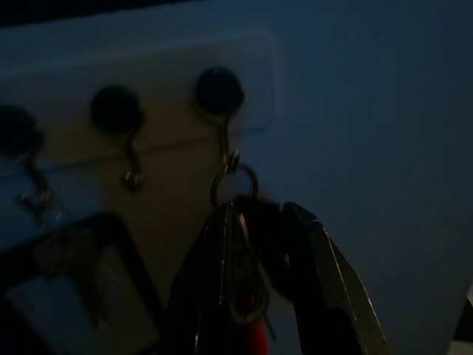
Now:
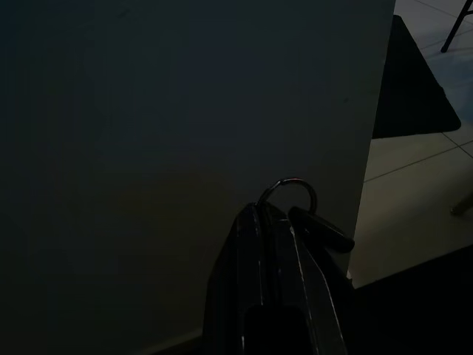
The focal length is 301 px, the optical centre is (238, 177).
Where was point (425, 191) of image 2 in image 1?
out of view
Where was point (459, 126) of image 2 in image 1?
out of view
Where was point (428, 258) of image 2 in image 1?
out of view
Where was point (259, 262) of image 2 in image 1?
on the gripper
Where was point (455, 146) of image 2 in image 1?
out of view
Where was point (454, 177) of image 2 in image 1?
out of view
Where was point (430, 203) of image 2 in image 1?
out of view
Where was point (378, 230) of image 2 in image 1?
out of view
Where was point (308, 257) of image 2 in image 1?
on the gripper
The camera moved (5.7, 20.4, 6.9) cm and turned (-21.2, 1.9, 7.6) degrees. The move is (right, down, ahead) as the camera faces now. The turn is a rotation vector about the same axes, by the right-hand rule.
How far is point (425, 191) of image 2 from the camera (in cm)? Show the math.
Same point in image 1: out of view, so can't triangulate
Estimated depth ≈ 91.9 cm
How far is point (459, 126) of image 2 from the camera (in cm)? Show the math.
Same point in image 1: out of view, so can't triangulate
Estimated depth ≈ 101.3 cm
